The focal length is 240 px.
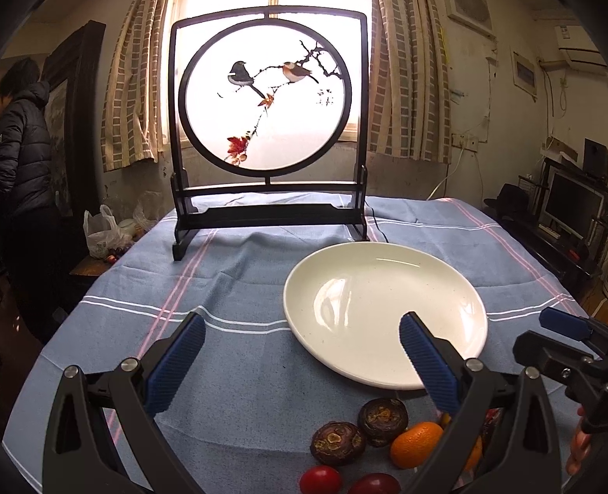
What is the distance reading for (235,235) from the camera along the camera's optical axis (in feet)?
1.507

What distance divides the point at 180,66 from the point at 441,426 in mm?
608

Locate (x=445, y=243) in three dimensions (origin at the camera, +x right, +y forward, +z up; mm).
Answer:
(302, 448, 8)

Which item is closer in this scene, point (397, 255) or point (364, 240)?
point (397, 255)

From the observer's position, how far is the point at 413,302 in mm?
292

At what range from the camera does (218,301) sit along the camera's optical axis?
291 mm

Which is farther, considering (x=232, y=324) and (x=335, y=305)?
(x=335, y=305)

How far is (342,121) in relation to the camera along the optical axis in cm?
38.0

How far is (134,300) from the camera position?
0.276 m

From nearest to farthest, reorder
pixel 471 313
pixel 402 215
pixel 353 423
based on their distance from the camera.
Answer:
pixel 353 423 < pixel 471 313 < pixel 402 215

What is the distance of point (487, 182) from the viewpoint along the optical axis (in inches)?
41.62

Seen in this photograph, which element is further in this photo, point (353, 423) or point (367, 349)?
point (367, 349)

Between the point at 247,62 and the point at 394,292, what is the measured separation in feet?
1.416

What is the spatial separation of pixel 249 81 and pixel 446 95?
91.6 centimetres

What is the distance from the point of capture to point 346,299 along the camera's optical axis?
300mm

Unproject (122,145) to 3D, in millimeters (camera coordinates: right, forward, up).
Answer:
(-814, 771, 458)

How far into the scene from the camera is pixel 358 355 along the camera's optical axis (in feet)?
0.731

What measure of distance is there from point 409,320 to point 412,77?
1.060 metres

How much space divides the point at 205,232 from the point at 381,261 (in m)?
0.349

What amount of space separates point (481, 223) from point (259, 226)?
1.914 ft

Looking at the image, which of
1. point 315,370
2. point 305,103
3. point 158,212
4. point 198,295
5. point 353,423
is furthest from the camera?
point 158,212

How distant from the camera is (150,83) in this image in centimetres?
74.1

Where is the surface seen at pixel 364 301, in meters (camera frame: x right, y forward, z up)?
(0.078, 0.297, -0.070)
